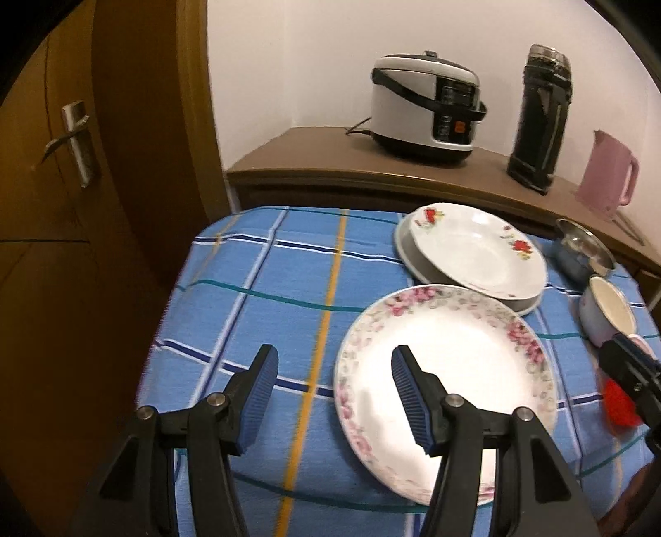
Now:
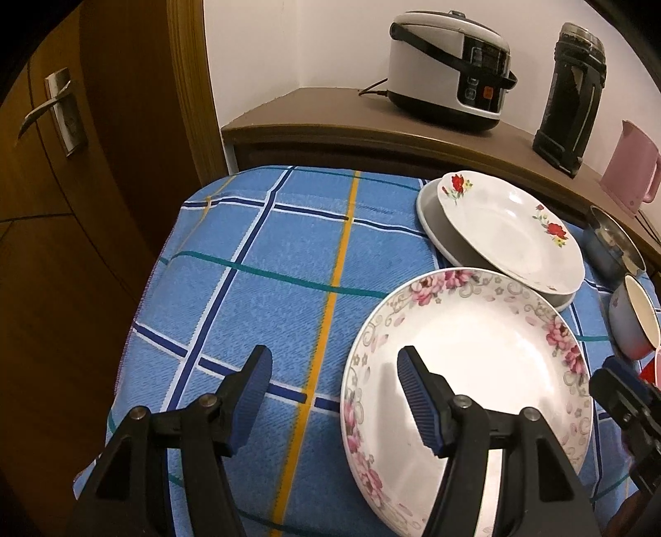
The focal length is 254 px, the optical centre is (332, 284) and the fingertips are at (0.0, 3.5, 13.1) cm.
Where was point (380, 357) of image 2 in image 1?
[366, 354]
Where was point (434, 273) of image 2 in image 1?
[405, 290]
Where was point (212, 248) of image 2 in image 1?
[226, 277]
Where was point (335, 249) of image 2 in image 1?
[327, 276]
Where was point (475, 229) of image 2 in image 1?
[445, 253]
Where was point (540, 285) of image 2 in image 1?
[501, 294]
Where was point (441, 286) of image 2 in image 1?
[412, 300]
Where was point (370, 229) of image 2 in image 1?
[356, 260]
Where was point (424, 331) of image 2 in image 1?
[399, 335]
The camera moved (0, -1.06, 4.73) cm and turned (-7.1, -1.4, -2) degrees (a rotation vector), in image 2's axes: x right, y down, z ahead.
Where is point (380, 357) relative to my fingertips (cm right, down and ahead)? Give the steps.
Same point in image 1: (366, 354)
Lens distortion: small
Corrected for the turn = (366, 354) rotated by (7.1, 1.4, 2) degrees = (370, 322)
Shift in y = 322 − 357 = -35 px
Pixels from centre = 322 − 284 = 38 px
Depth = (focal length × move down − pixels from centre × move ahead) ÷ shift = (254 × (-1.06) − 38 × 4.73) ÷ (-35) = (-269.24 − 179.74) ÷ (-35) = -448.98 ÷ (-35) = 12.8 cm
Right of the camera ≈ 2.5 cm
Down from the camera ≈ 3.9 cm
From the fingertips = (right, down, depth) − fingertips = (2.5, 3.9, 12.8) − (0.0, 3.5, 13.1) = (2.5, 0.4, -0.3) cm
Between the fingers? maybe
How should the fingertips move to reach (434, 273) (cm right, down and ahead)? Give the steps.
Same point in image 1: (405, 290)
Lens distortion: too large to triangulate
Estimated depth ≈ 14.8 cm
Right of the camera ≈ 6.3 cm
Down from the camera ≈ -0.7 cm
From the fingertips = (right, down, depth) − fingertips = (6.3, -0.7, 14.8) − (0.0, 3.5, 13.1) = (6.3, -4.2, 1.7) cm
Between the fingers? no
